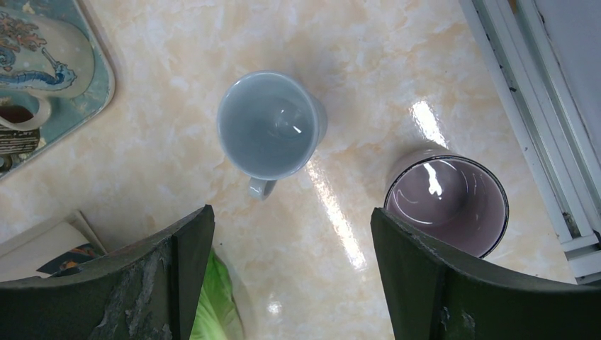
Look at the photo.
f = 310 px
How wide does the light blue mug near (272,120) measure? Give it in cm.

8.5 centimetres, roughly.

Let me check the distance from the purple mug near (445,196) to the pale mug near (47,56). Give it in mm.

It's about 444 millimetres.

